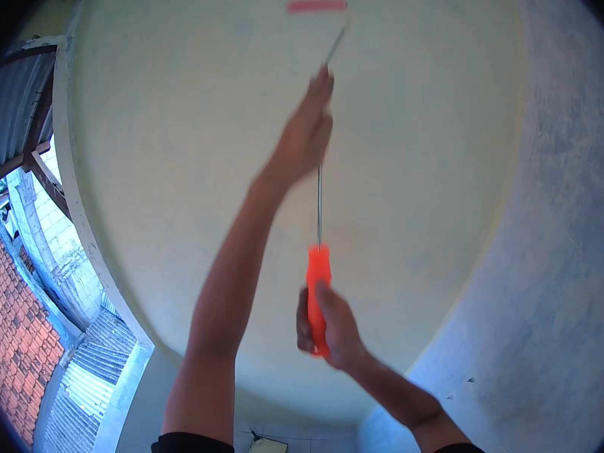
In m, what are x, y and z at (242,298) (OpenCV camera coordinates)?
(-0.078, 0.094, 0.289)

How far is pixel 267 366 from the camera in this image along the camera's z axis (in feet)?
2.75

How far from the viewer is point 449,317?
1.970 ft

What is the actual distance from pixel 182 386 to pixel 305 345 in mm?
180

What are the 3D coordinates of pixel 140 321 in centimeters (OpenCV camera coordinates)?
(-75.9, 42.8, 81.9)

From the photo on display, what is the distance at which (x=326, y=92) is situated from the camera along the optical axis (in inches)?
10.96

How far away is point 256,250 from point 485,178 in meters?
0.56

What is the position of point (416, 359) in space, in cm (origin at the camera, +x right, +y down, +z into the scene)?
(46.2, 54.1, 75.3)

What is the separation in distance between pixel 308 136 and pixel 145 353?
1.20 m

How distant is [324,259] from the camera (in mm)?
300

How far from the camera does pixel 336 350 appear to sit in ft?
0.88

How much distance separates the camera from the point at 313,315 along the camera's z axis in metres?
0.29

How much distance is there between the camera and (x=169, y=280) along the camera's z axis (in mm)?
625

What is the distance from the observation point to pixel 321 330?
0.941 feet

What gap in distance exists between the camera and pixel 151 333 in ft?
2.75
